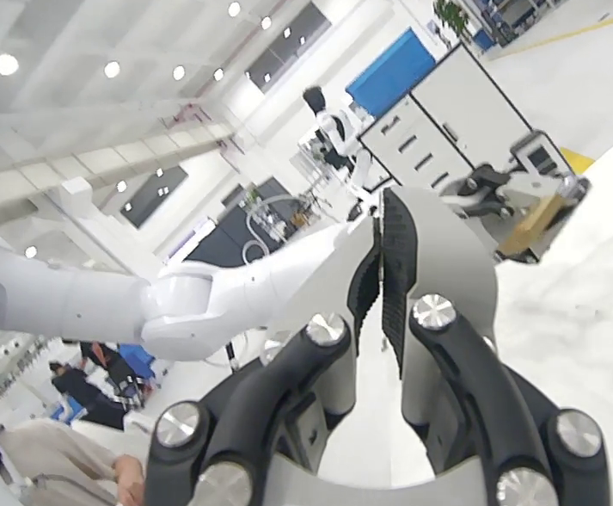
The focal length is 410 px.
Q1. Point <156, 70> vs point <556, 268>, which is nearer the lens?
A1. Point <556, 268>.

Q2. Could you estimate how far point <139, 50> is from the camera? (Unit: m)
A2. Approx. 5.18 m.

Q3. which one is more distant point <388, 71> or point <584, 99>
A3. Point <584, 99>.

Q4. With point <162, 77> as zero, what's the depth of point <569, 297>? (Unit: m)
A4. Approx. -5.55 m.

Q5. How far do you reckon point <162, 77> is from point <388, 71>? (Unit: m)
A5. Approx. 4.75 m.

